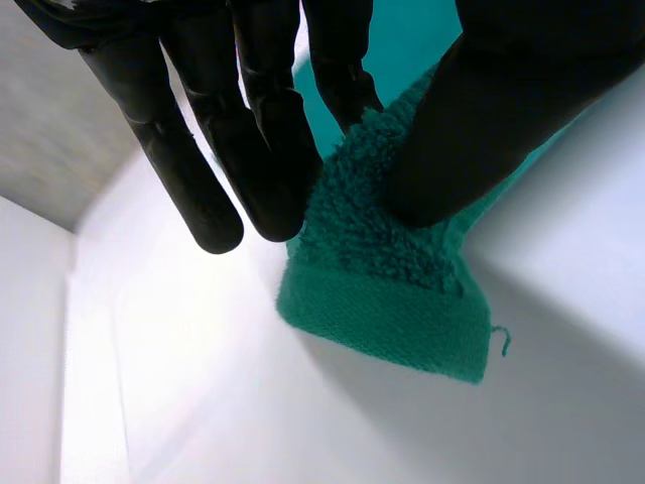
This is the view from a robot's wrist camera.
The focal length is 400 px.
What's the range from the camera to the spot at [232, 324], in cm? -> 27.2 cm
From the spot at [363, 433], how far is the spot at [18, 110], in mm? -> 648 mm
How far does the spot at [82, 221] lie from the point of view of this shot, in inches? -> 25.3 in
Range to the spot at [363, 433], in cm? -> 18.8 cm
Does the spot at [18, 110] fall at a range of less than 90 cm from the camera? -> Yes
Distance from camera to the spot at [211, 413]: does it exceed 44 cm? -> No
